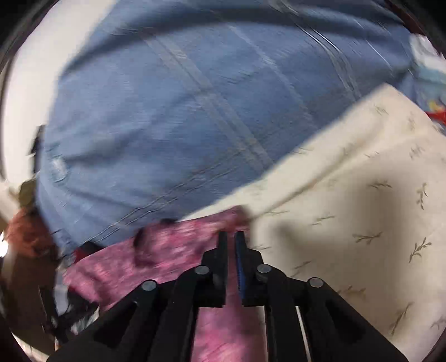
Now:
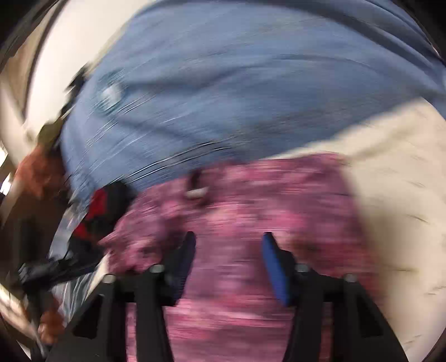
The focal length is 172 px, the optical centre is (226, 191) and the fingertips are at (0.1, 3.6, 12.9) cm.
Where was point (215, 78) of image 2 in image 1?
[125, 144]
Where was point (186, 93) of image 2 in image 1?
[109, 162]
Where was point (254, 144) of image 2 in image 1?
[176, 203]
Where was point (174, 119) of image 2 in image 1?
[107, 188]
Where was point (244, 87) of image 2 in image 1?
[148, 149]
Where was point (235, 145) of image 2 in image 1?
[160, 206]
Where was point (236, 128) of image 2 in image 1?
[156, 191]
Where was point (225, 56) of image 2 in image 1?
[125, 121]
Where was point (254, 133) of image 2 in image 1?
[172, 193]
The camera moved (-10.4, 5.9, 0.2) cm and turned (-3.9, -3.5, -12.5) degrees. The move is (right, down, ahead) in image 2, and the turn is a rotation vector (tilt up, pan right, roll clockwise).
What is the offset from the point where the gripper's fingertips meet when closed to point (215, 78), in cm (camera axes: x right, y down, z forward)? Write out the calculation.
In image 1: (125, 144)
Lens distortion: too large to triangulate
Estimated depth ~ 21.7 cm
Right of the camera ~ -1.6 cm
Down from the camera ~ -17.0 cm
Offset = (right, down, depth) - fingertips = (-1.6, -17.0, 21.7) - (0.1, 3.6, 12.9) = (-1.7, -20.6, 8.8) cm
Between the fingers? no
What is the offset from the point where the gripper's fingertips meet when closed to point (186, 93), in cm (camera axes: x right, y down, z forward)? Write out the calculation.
In image 1: (109, 162)
Lens distortion: too large to triangulate
Estimated depth ~ 24.5 cm
Right of the camera ~ -6.7 cm
Down from the camera ~ -16.2 cm
Offset = (right, down, depth) - fingertips = (-6.7, -16.2, 24.5) - (0.1, 3.6, 12.9) = (-6.8, -19.8, 11.6) cm
Between the fingers? no
